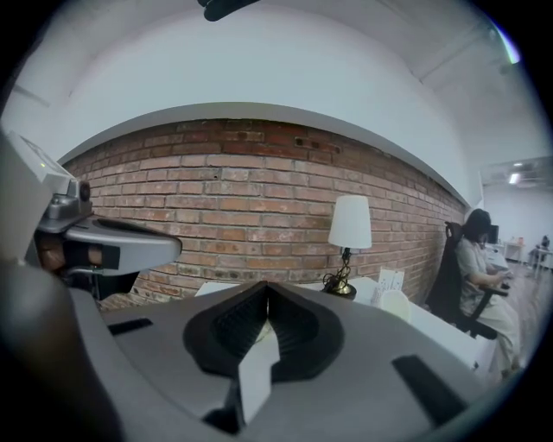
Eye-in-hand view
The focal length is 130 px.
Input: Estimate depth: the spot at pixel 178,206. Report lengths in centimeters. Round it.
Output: 46 centimeters.
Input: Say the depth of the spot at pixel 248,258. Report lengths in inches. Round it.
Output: 20 inches.
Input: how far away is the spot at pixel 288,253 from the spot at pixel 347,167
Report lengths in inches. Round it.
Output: 19 inches.
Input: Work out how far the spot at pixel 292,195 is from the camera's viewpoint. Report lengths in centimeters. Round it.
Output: 51 centimeters.
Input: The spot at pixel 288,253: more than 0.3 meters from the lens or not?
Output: Yes.
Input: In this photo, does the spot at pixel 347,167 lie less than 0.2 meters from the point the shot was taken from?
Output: No.
